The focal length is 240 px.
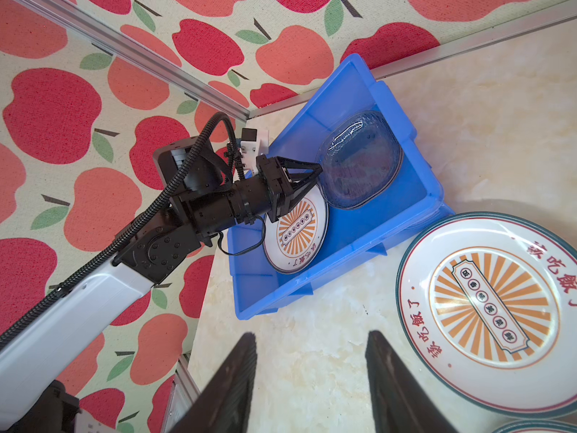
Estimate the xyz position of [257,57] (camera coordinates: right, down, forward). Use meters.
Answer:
(-0.065, -0.327, 0.525)

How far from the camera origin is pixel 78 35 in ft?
1.844

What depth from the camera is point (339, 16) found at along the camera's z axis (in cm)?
36.7

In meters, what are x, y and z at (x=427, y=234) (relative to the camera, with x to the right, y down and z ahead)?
(0.174, 0.020, 0.286)

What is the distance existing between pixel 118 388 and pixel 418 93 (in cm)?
94.5

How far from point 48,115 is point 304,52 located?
55.1cm

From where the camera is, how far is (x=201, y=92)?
71.2 centimetres

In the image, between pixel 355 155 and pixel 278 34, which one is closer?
pixel 355 155

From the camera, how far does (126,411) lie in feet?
2.368

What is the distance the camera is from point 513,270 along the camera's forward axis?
22.9cm

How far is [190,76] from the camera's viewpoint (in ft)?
2.225

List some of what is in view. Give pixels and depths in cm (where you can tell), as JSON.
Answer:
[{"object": "sunburst plate", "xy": [298, 232], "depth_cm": 46.6}, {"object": "clear glass plate", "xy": [359, 165]}]

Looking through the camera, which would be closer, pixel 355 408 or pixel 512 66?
pixel 512 66

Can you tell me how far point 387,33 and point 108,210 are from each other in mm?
703

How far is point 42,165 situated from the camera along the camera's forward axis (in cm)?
55.6

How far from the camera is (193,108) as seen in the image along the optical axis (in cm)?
72.8

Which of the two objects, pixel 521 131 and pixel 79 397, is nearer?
pixel 521 131

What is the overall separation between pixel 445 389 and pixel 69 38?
89.1 cm
